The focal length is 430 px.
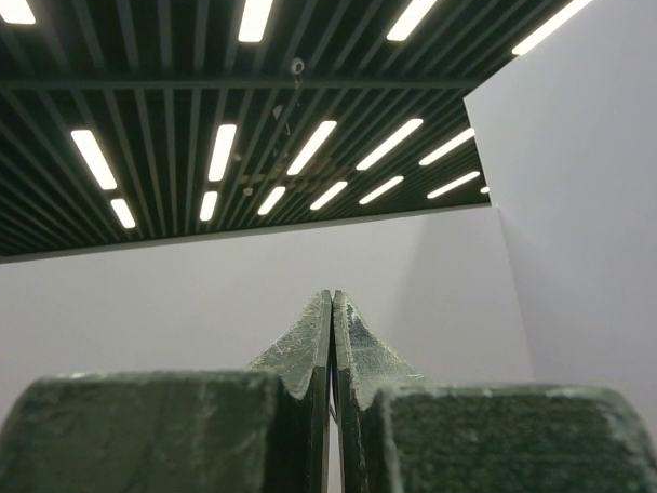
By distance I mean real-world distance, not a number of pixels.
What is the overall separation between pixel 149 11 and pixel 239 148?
57.66 inches

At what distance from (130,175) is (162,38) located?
163.8cm

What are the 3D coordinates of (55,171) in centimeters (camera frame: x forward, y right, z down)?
(316.2, -202.1, -55.6)

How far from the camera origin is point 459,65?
267.1 centimetres

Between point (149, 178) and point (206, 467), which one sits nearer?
point (206, 467)

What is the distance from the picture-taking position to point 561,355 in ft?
2.835

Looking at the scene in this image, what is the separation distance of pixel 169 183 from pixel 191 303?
10.340ft

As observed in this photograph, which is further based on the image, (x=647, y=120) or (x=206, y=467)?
(x=647, y=120)

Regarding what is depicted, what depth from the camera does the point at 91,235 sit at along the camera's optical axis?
4.223m

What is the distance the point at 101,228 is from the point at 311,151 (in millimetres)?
2248

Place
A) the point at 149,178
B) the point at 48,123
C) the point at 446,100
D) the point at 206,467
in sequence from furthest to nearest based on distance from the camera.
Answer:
the point at 149,178
the point at 446,100
the point at 48,123
the point at 206,467

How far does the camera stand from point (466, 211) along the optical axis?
97.0cm

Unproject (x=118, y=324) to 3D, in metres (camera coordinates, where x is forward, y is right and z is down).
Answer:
(0.747, -0.368, 0.137)

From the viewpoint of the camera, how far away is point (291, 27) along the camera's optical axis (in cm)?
209.9

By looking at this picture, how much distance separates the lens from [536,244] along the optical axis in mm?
890

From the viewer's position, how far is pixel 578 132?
0.761 meters

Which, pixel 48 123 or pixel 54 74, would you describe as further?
pixel 48 123

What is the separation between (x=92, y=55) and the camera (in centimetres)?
211.2

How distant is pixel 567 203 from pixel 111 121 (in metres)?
2.752

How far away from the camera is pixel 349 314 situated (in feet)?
0.384

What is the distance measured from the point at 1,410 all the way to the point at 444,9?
2.363 m

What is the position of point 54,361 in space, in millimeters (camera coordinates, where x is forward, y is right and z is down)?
(713, -460, 193)

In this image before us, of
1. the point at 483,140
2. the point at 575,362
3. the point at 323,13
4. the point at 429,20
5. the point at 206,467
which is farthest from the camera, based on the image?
the point at 429,20
